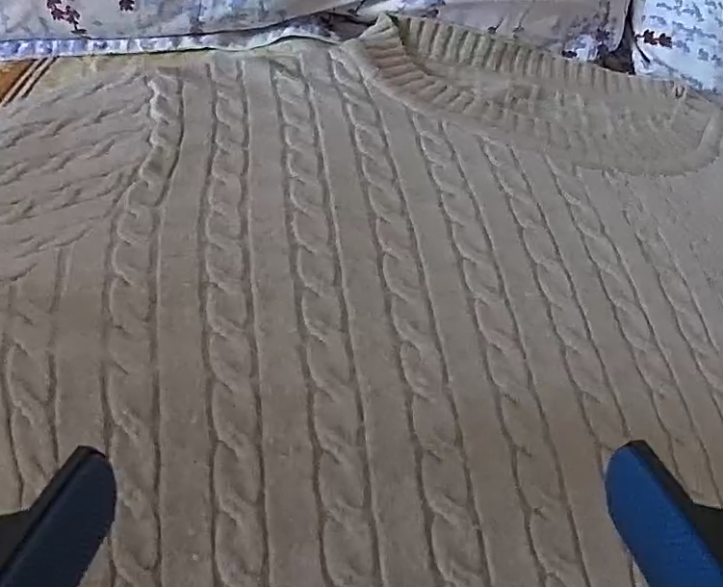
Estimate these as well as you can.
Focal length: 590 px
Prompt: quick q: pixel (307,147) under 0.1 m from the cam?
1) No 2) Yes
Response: 1) No

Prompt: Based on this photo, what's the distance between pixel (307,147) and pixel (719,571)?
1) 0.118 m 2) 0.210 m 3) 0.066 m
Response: 2) 0.210 m

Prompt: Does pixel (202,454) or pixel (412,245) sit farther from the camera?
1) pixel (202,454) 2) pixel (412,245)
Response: 2) pixel (412,245)

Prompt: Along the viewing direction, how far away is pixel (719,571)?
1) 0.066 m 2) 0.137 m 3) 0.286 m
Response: 1) 0.066 m

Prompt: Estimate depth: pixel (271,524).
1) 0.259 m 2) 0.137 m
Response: 2) 0.137 m

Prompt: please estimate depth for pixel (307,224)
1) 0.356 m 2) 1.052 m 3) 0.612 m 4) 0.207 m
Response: 4) 0.207 m

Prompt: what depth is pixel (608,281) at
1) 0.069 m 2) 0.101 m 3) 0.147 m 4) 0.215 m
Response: 4) 0.215 m

